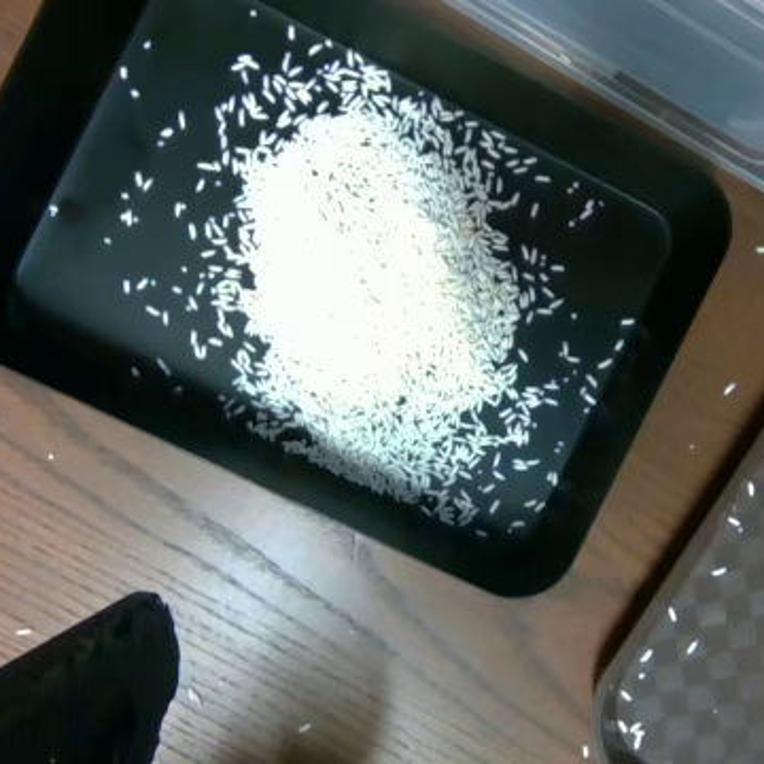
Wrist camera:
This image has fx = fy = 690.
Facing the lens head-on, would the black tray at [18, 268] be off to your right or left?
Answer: right
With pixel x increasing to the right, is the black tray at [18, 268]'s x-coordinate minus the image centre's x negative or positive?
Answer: negative
